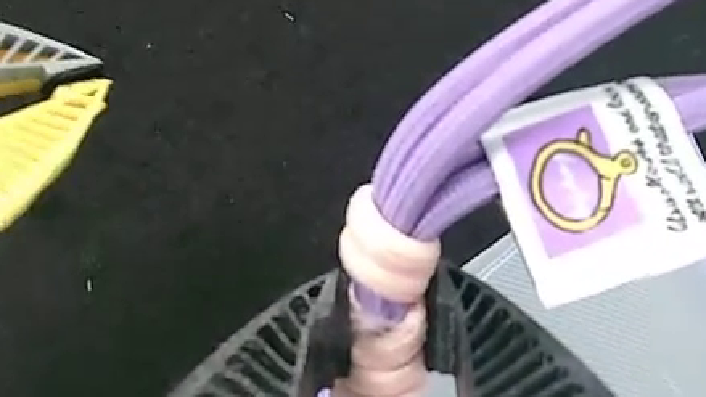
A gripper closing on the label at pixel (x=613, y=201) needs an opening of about 3.0 centimeters.
